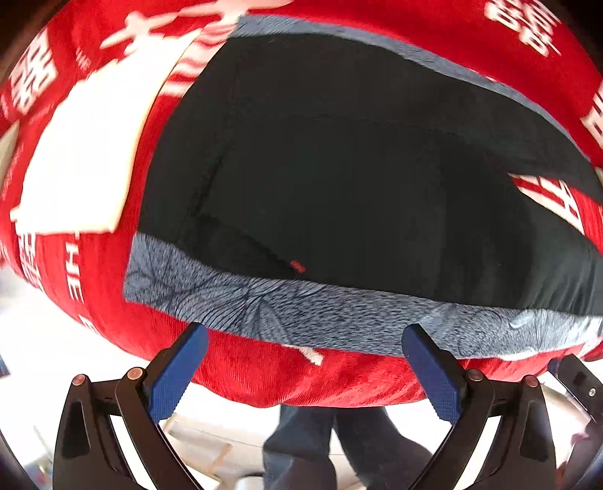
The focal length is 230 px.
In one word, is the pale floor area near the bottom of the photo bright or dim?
Bright

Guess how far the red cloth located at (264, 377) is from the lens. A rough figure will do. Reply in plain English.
The camera is 7in from the red cloth located at (264, 377).

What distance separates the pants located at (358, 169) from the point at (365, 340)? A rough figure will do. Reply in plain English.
That's roughly 5in.

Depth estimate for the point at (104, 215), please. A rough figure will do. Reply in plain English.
I'd say 6in.

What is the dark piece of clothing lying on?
A red cloth with white printing

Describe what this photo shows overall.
A black garment with patterned grey trim lies spread out on a red cloth printed with white characters, with a cream piece of fabric at the upper left. Two dark gripper fingers with blue pads reach in from the bottom. Below the edge of the red cloth, a person's legs in dark trousers can be seen against a pale floor.

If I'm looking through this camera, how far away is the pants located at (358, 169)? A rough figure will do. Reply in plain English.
Somewhere near 6in.

